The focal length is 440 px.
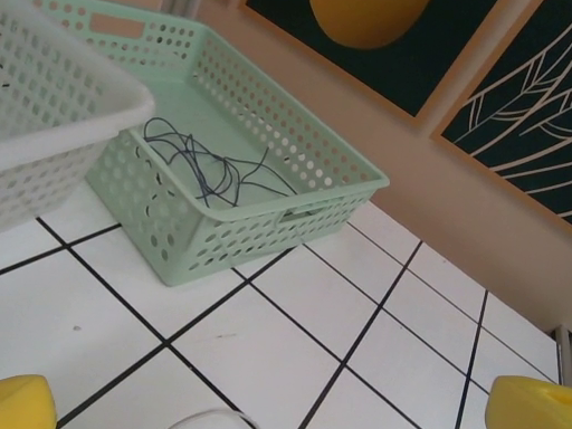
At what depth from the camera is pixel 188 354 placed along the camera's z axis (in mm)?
280

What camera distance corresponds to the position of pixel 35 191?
263mm

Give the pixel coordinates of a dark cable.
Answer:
(210, 172)

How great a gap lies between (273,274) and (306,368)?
0.093m

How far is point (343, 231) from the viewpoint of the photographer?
19.91 inches

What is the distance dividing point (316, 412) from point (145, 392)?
117 mm

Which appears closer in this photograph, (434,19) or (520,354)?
(520,354)

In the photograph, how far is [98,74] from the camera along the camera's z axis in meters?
0.300

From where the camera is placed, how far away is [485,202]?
59.5 centimetres

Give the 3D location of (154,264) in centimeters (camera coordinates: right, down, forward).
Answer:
(-9.6, 3.6, 31.7)

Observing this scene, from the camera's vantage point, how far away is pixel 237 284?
35.3 centimetres

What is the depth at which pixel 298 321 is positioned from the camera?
355 millimetres

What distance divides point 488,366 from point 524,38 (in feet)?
1.228

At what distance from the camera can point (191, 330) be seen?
0.296m

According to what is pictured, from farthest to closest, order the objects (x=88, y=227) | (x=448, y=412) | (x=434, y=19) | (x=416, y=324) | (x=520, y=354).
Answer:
1. (x=434, y=19)
2. (x=520, y=354)
3. (x=416, y=324)
4. (x=448, y=412)
5. (x=88, y=227)

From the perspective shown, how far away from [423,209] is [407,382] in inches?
12.77

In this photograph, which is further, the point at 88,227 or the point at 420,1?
the point at 420,1

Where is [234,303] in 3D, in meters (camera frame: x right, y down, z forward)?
(-0.040, 0.068, 0.336)
